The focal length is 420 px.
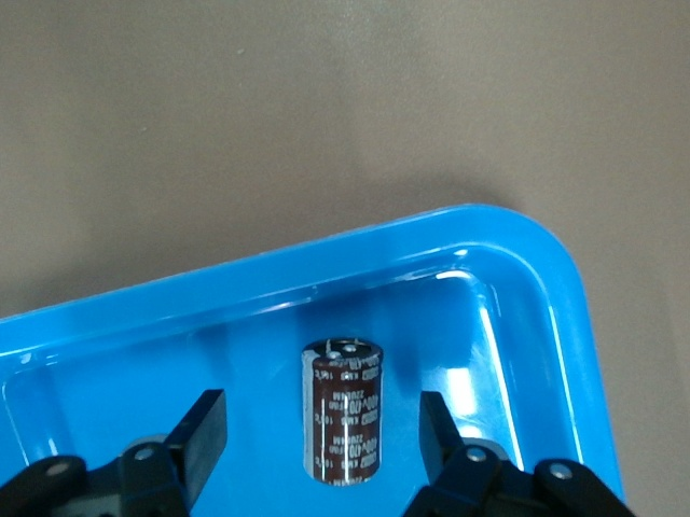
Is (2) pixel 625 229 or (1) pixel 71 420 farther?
(1) pixel 71 420

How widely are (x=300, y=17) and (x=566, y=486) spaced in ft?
0.568

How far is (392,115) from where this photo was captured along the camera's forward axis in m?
0.160

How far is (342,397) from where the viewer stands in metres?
0.143

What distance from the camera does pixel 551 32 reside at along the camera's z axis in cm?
15.2

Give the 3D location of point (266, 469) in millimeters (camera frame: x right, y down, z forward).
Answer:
(-35, 89, 180)

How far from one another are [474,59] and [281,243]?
0.335 feet

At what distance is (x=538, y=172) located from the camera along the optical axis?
0.520ft

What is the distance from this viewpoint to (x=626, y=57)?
151 millimetres

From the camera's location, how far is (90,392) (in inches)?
7.12

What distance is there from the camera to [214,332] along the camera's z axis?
6.80 inches

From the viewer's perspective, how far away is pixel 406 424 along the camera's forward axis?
17.2 cm

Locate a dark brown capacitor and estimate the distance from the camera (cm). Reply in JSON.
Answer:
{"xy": [346, 416], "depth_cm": 14.4}

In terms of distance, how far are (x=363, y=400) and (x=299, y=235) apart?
6.8 cm

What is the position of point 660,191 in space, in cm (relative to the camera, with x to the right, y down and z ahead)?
(11.7, -2.7, 15.6)

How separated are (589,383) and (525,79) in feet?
0.363

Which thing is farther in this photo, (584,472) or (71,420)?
(71,420)

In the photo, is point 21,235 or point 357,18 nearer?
point 357,18
